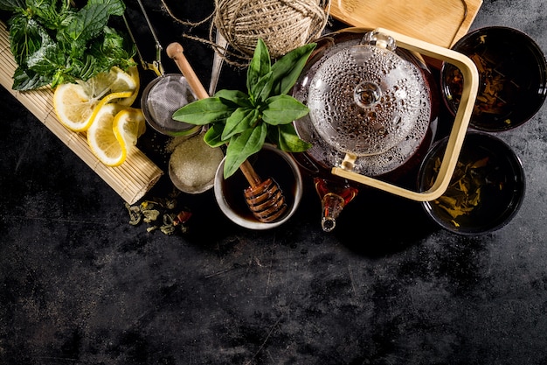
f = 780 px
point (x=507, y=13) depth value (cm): 67.3
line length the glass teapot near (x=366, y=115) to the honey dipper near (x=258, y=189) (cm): 14.0
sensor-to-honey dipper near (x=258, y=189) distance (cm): 63.1
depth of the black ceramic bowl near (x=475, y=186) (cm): 66.0
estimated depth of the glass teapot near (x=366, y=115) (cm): 52.4
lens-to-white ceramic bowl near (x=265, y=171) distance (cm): 66.7
